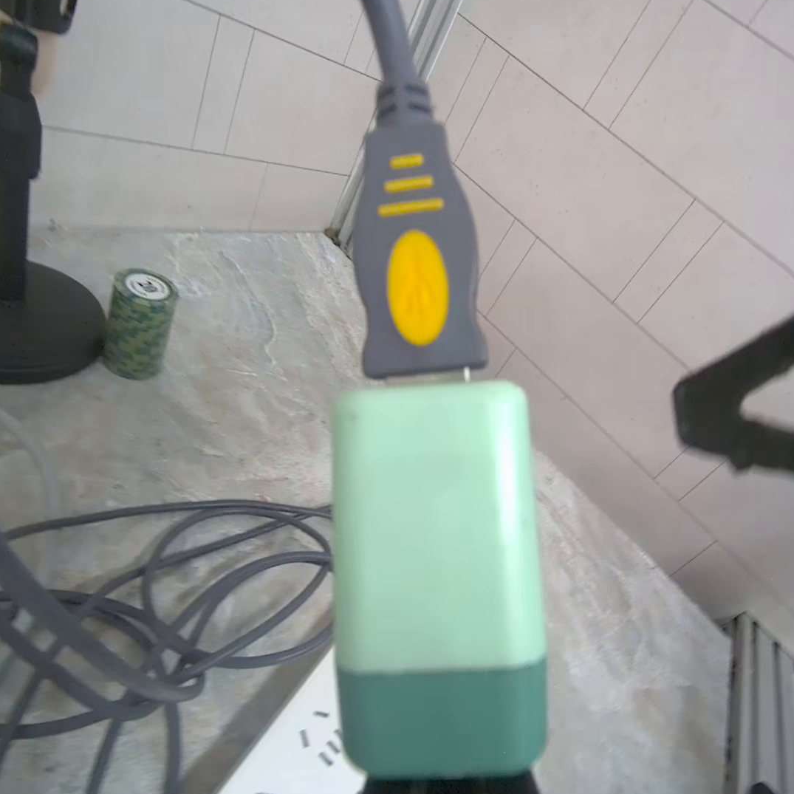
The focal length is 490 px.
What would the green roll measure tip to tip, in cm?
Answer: 7.4cm, roughly.
